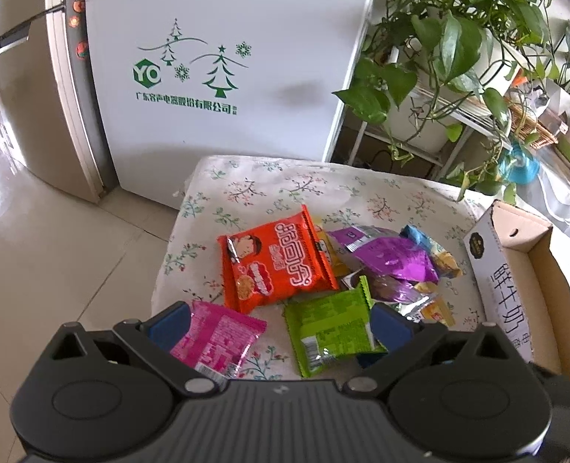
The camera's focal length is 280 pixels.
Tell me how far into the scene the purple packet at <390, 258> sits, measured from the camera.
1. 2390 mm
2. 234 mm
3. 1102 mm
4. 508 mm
2
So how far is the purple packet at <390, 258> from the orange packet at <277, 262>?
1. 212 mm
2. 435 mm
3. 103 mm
3
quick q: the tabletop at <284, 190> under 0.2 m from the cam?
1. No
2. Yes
1
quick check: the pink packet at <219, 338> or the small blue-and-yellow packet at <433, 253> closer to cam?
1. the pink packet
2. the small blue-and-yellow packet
1
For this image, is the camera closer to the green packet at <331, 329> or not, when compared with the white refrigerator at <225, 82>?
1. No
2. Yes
2
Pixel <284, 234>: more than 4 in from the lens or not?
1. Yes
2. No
1
